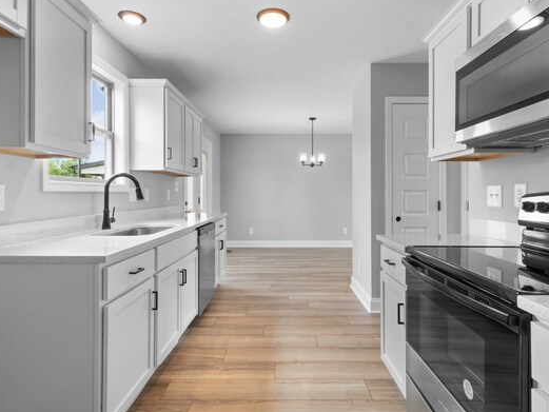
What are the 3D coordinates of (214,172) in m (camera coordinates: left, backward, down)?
(1.18, -7.17, -0.67)

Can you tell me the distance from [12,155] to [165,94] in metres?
1.63

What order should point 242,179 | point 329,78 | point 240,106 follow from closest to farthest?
point 329,78
point 240,106
point 242,179

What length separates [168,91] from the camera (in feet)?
10.9

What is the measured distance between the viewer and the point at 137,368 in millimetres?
1872

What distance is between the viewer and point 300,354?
8.40ft

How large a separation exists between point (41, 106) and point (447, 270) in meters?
1.78

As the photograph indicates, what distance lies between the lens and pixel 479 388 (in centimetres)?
101

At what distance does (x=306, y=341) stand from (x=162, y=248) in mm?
1350

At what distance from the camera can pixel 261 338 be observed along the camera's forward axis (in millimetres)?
2861

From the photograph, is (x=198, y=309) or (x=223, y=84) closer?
(x=198, y=309)

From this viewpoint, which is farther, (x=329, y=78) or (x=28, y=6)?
(x=329, y=78)

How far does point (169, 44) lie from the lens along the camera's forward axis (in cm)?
320

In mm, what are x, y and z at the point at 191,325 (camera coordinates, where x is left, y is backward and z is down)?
(725, -3178, 1041)

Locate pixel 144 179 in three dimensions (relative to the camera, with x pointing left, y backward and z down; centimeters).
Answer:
(127, -357, -26)

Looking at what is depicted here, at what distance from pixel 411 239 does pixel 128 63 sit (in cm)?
290

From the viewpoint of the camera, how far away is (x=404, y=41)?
309 centimetres

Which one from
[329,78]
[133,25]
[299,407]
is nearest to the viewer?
[299,407]

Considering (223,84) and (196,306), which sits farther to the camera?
(223,84)

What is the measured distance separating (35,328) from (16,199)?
783 mm

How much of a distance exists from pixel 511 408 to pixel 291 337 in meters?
2.14

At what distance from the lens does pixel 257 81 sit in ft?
14.0

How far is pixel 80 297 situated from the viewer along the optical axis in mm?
1464
